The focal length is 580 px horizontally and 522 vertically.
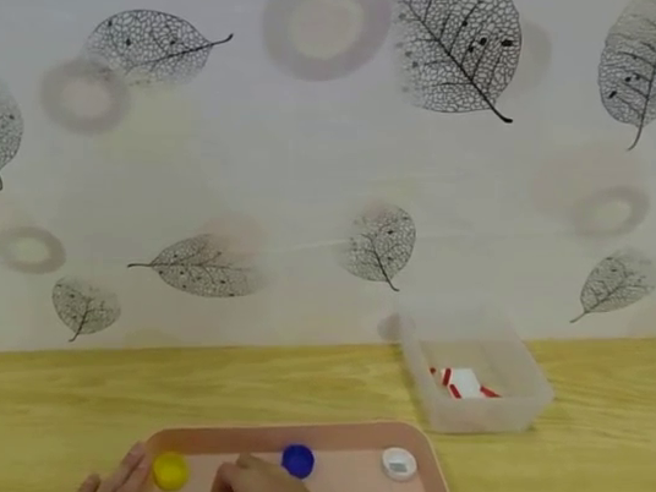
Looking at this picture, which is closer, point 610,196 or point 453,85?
point 453,85

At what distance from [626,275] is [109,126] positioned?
569 mm

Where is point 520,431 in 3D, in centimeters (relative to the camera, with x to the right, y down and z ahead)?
(18.2, 20.1, 65.4)

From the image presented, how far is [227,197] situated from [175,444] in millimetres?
269

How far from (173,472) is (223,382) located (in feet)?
0.416

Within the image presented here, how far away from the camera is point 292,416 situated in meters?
0.631

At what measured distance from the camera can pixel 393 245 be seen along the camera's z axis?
63.4 centimetres

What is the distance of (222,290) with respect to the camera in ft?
2.080

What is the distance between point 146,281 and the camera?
607 millimetres

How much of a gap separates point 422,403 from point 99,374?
14.02 inches

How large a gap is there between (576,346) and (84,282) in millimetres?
563

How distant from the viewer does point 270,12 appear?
0.431 m

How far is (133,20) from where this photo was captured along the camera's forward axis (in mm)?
412

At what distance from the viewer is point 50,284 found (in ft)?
1.954

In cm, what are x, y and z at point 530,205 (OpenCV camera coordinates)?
(19.2, -4.7, 62.0)

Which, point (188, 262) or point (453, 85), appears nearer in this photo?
point (453, 85)

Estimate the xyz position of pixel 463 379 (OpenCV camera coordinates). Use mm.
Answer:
(137, 155, 683)

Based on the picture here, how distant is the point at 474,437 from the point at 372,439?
106 millimetres

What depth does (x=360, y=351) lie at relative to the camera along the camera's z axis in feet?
2.345

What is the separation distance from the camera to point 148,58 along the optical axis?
1.429 feet
